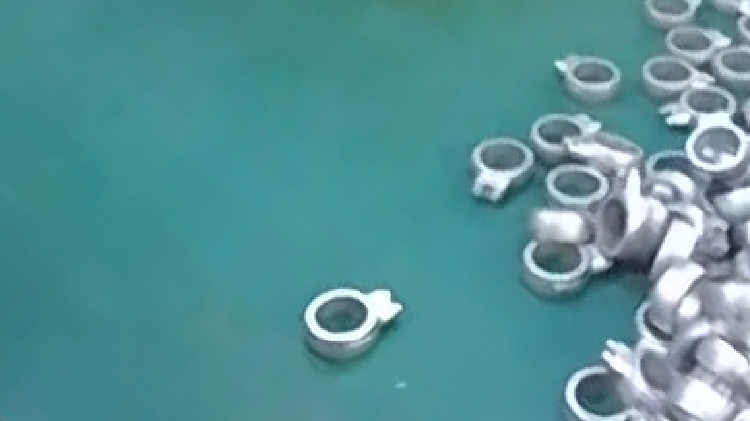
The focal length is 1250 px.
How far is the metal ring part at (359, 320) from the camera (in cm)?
45.2
